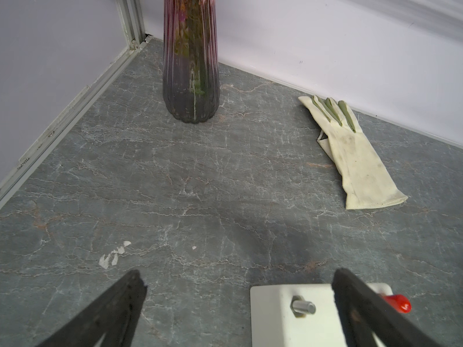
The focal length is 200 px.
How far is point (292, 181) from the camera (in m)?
0.34
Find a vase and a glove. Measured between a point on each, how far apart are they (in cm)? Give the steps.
Vase: pixel (190, 74), depth ≈ 30.0 cm
Glove: pixel (369, 187), depth ≈ 36.3 cm
Gap in the image plane ≈ 36.1 cm
Depth gap = 36.3 - 30.0 = 6.3 cm
Distance = √(gap in the image plane² + depth gap²) = √(36.1² + 6.3²) = 36.6 cm
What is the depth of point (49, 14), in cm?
29.9
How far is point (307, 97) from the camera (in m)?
0.43
